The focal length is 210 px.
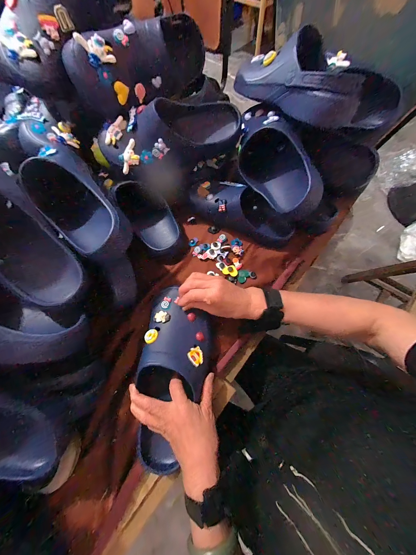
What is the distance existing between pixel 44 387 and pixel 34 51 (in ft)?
1.767

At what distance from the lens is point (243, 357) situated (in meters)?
0.409

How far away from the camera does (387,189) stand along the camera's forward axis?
1.125 meters

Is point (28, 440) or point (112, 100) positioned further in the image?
point (112, 100)

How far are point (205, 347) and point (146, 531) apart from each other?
96.7 cm

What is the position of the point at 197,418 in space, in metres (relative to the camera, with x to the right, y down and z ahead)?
(-0.015, 0.206, 0.305)

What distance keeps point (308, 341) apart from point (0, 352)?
0.552 m

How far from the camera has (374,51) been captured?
383mm

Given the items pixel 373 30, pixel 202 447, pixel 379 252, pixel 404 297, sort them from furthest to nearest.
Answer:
pixel 379 252 > pixel 404 297 > pixel 373 30 > pixel 202 447

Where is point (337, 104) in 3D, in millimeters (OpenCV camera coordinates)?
(247, -330, 399)

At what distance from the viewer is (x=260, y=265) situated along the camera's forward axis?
1.518 feet

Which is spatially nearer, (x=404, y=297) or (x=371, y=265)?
(x=404, y=297)

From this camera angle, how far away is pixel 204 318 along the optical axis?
0.390m

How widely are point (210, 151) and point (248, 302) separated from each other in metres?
0.398

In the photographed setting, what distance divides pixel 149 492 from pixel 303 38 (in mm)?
789

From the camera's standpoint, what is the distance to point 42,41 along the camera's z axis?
33.5 centimetres

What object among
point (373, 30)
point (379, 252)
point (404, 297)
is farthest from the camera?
point (379, 252)

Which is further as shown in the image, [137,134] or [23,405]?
[137,134]

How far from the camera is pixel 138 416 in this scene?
0.318 meters

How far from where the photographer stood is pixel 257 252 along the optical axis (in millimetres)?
473

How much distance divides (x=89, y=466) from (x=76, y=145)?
63.0 centimetres

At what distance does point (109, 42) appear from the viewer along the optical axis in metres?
0.343

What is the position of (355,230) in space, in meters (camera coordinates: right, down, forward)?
(0.766, -0.242, 1.084)
